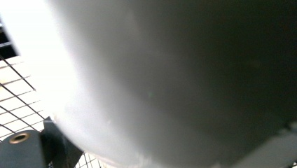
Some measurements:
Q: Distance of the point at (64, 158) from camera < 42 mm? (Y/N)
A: N
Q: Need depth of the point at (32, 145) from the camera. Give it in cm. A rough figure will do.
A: 6 cm.
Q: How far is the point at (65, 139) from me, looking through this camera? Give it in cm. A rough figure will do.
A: The depth is 7 cm.
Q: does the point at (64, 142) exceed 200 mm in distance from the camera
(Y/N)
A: N
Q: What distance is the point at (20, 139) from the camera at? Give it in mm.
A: It's 65 mm away.
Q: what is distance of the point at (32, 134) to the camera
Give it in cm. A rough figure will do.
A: It's roughly 7 cm from the lens.
